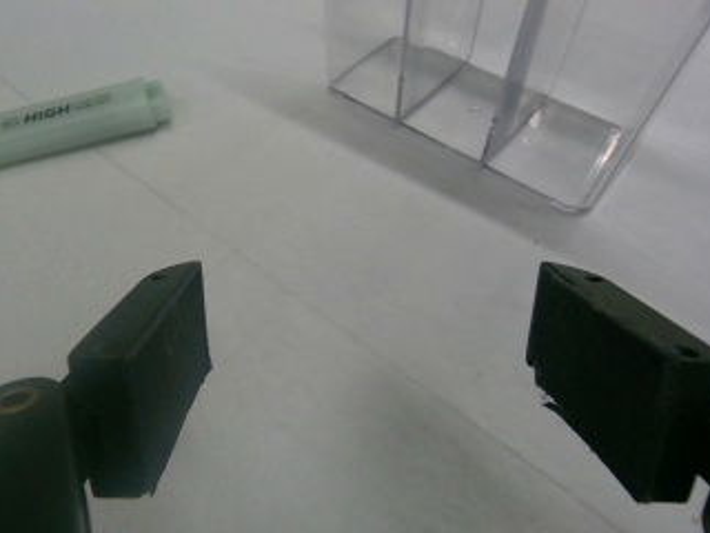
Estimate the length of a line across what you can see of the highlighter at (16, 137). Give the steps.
Real size ≈ 2.2 cm
Edge pixels: (10, 112), (22, 161)
Apparent size = √((22 − 10)² + (161 − 112)²) = 50 px
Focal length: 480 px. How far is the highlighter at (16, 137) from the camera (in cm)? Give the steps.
Distance from the camera = focal length × real size / apparent size = 480 × 2.2 / 50 = 21.1 cm
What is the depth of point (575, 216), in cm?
17.9
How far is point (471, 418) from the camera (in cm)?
13.9
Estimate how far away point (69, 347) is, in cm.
15.7
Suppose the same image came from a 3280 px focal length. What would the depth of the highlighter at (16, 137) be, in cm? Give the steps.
Distance from the camera = focal length × real size / apparent size = 3280 × 2.2 / 50 = 144.3 cm
